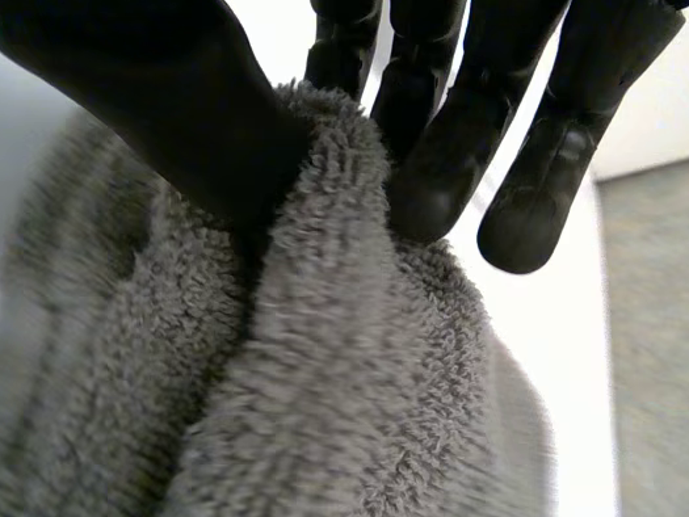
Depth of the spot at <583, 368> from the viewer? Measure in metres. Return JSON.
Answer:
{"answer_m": 0.550}
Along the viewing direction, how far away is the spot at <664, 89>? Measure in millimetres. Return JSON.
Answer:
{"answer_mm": 656}
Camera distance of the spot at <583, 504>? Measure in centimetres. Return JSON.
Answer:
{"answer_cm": 46.8}
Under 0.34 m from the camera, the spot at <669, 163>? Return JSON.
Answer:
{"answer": false}
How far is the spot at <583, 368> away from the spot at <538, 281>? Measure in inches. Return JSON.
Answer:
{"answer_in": 5.4}
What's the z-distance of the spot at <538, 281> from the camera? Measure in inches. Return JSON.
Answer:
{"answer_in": 19.1}
